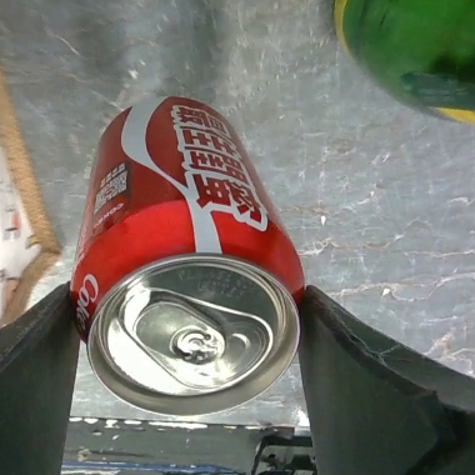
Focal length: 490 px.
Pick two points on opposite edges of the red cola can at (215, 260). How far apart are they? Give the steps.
Actual span ≈ 6.0 cm
Edge pixels: (78, 244), (303, 271)
Span in the image = √((303 − 78)² + (271 − 244)²) = 227 px
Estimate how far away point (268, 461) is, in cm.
42.0
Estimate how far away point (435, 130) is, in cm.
27.7
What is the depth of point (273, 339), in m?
0.126
